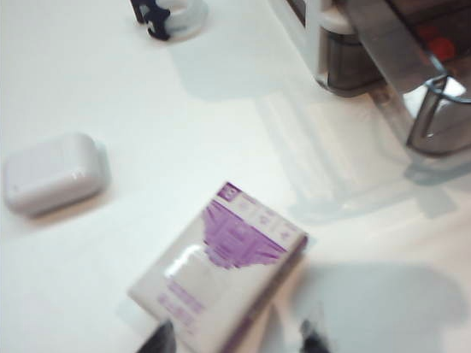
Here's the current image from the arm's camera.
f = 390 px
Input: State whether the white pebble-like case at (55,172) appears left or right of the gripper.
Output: left
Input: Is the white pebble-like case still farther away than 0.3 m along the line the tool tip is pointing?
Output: no
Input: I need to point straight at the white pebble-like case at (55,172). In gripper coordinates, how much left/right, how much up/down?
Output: 0.121 m left; 0.028 m down
